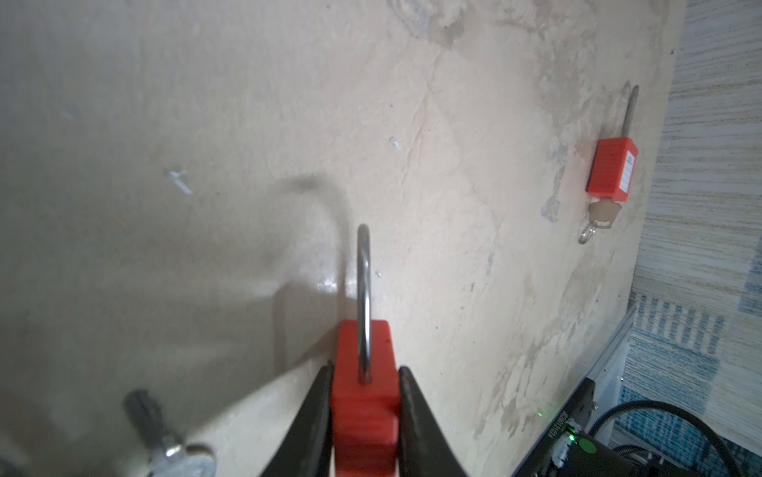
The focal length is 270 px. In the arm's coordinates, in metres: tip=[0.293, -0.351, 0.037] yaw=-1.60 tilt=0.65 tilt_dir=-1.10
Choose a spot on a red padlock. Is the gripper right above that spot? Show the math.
Red padlock: at (381, 342)
Where the gripper would land: (332, 350)
Gap right in the picture: about 0.010 m
Gap up in the picture: about 0.011 m
Picture right, in the arm's axes = (cos(yaw), sin(yaw)) = (cos(-1.60), sin(-1.60)) = (-0.029, -1.000)
Picture up, in the arm's axes = (-sin(yaw), cos(yaw)) = (1.000, -0.029)
Move = gap right * picture right + gap up * picture up = 0.010 * (-0.029, -1.000) + 0.011 * (1.000, -0.029) = (0.011, -0.010) m
Target = tip + move = (0.293, -0.351) + (0.011, -0.010) = (0.304, -0.361) m
Length of the move = sqrt(0.011^2 + (-0.010)^2) = 0.015 m
Lined up (within 0.02 m)? 0.015 < 0.02, so yes
